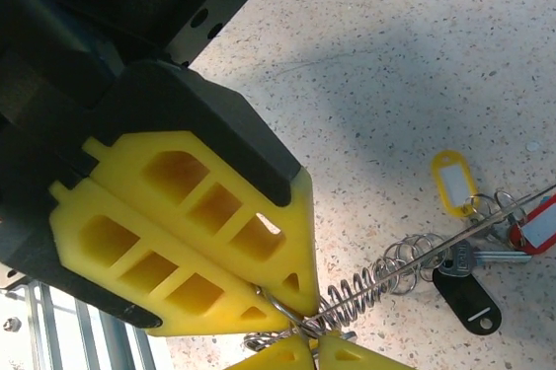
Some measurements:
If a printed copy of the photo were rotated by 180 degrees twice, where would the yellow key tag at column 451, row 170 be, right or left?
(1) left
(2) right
(2) right
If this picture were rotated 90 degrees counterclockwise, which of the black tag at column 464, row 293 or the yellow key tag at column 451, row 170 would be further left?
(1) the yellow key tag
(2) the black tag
(1) the yellow key tag
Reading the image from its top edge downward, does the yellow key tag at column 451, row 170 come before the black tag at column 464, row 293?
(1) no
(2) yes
(2) yes
